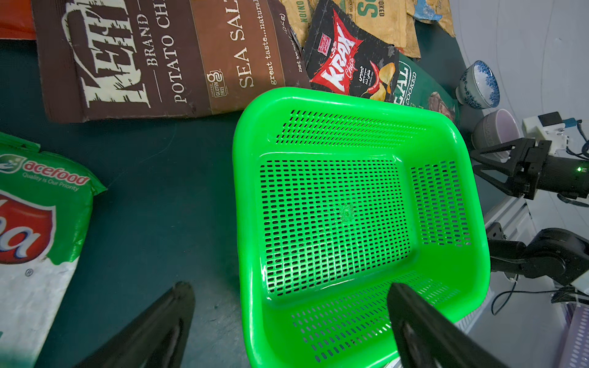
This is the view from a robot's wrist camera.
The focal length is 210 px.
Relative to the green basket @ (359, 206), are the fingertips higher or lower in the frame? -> The fingertips are lower in the frame.
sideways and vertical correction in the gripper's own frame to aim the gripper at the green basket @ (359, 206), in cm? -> To line the gripper up with the green basket @ (359, 206) in its own frame, it should move 11.0 cm right and 10.1 cm down.
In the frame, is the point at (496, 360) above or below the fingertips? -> In the frame, the point at (496, 360) is below the fingertips.
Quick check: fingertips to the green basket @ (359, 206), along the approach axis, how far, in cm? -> The approach depth from the fingertips to the green basket @ (359, 206) is about 21.9 cm.
